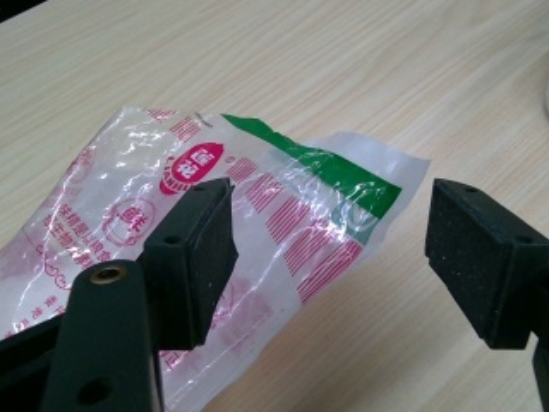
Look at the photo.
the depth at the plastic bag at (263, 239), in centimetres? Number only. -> 13.2
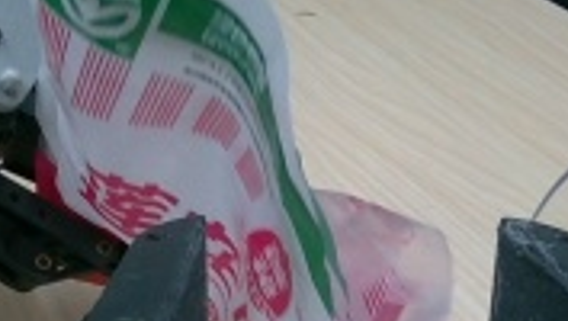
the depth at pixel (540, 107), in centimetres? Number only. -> 47.9
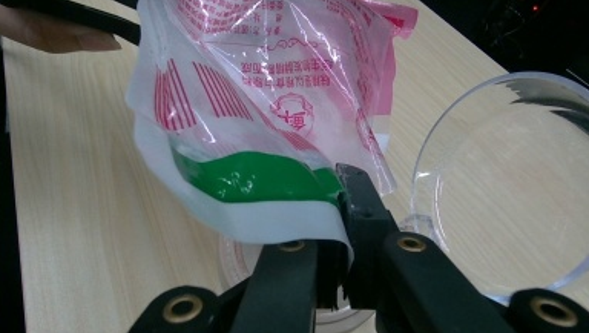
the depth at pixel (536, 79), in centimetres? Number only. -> 11.1
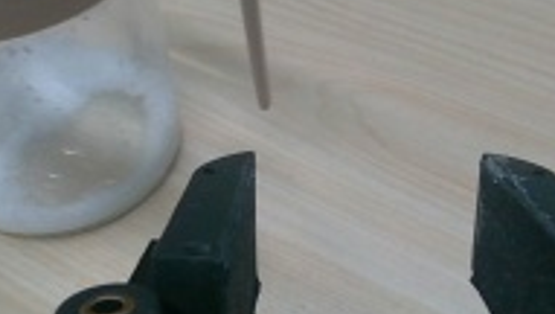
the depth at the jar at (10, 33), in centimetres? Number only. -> 14.9
